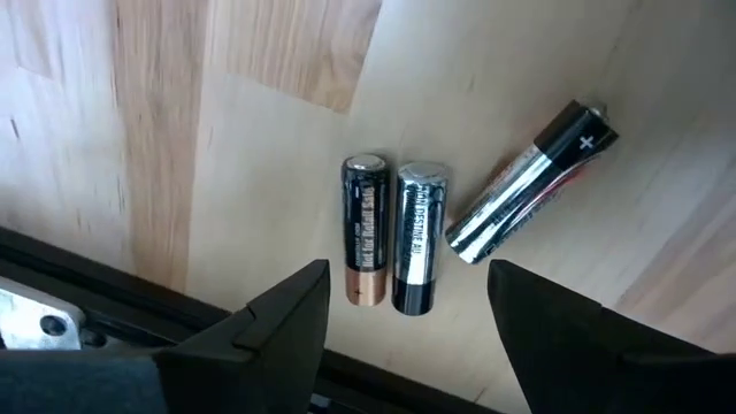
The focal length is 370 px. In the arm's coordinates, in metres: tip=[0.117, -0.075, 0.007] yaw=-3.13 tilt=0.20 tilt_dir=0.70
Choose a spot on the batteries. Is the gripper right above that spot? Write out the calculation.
Batteries: at (419, 238)
Going straight down, the gripper lands at: (406, 275)
Offset right in the image ≈ 0.003 m
Offset up in the image ≈ 0.013 m
Image right, in the arm's axes = (cos(yaw), sin(yaw)) = (cos(-3.13), sin(-3.13)) = (-1.000, -0.012)
Image up, in the arm's axes = (-sin(yaw), cos(yaw)) = (0.012, -1.000)
Move = offset right × image right + offset up × image up = 0.003 × (-1.000, -0.012) + 0.013 × (0.012, -1.000) = (-0.003, -0.013) m
Goal = tip + move = (0.117, -0.075) + (-0.003, -0.013) = (0.114, -0.088) m
Distance to move = √((-0.003)² + (-0.013)²) = 0.013 m
Lined up (within 0.02 m)? 0.013 < 0.02, so yes
